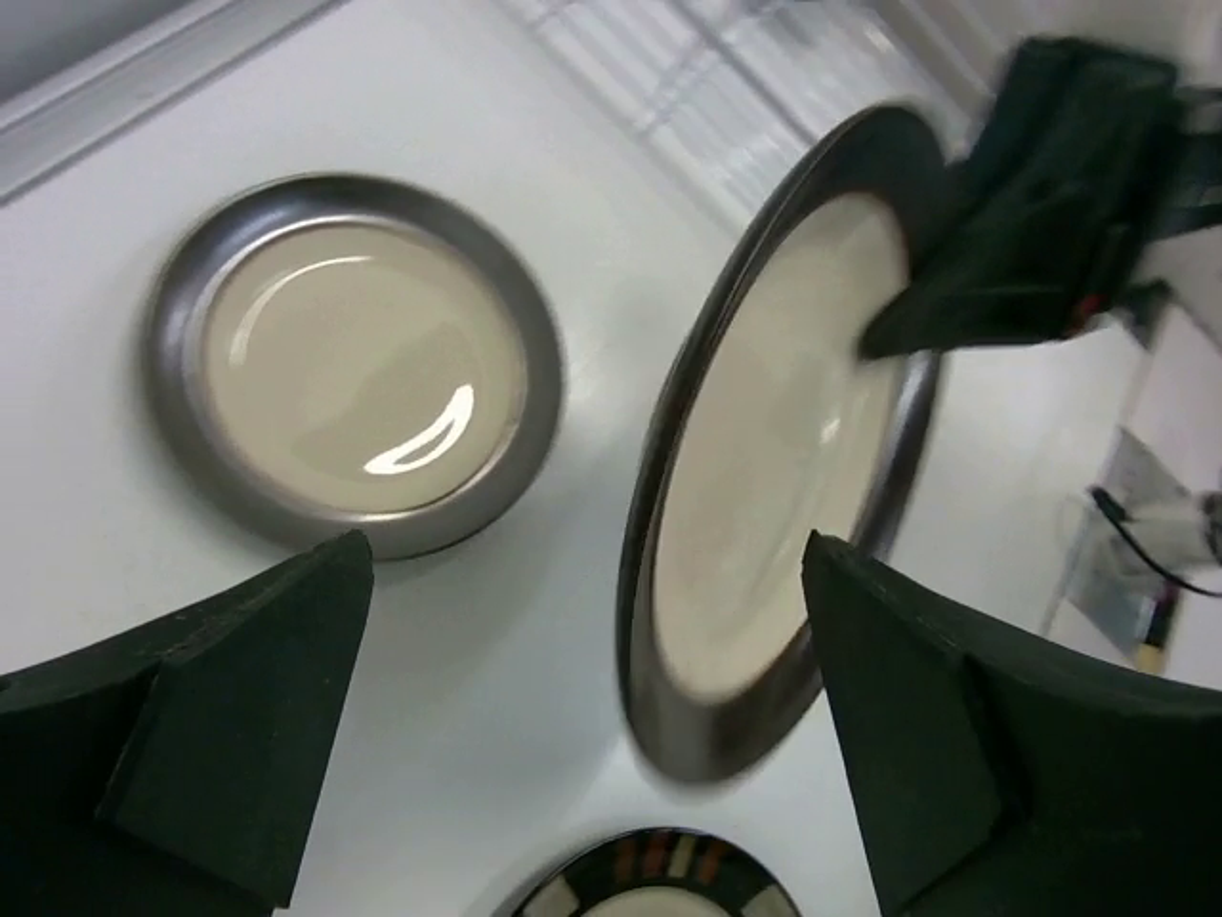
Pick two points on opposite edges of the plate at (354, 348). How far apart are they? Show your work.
Actual span: about 21.6 cm
Edges: (149, 327), (559, 400)
Apparent span = sqrt((559 - 149)^2 + (400 - 327)^2) = 416 px
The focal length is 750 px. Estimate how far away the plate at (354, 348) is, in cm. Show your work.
Distance from the camera = focal length * actual span / apparent span = 750 * 21.6 / 416 = 38.9 cm
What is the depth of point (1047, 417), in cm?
67.7
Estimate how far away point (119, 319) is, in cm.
38.6
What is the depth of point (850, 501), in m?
0.324
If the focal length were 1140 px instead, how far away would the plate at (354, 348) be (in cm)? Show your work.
Distance from the camera = focal length * actual span / apparent span = 1140 * 21.6 / 416 = 59.2 cm
